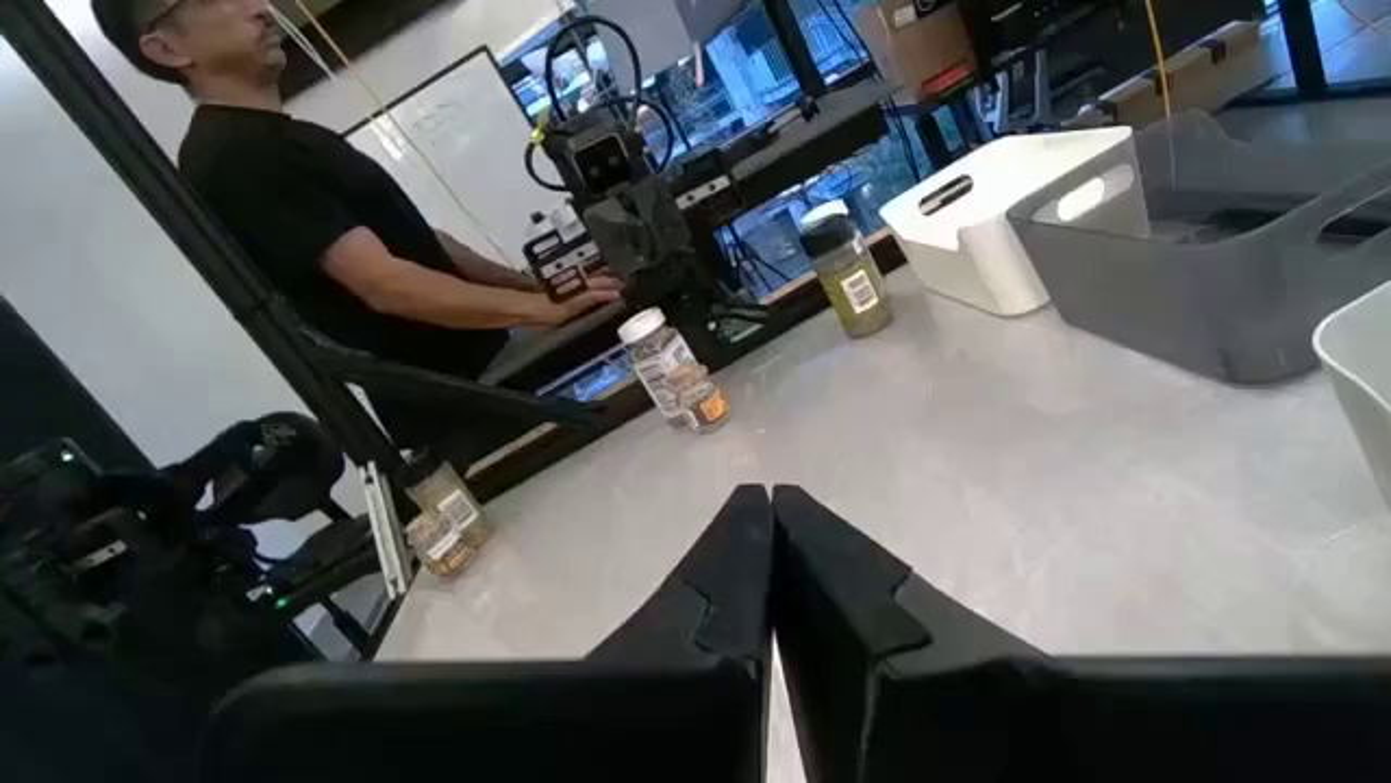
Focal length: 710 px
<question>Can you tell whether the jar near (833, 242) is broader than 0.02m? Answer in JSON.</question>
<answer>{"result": true}</answer>
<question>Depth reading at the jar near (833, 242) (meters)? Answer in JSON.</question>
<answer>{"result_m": 0.644}</answer>
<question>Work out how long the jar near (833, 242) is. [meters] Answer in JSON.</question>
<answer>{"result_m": 0.125}</answer>
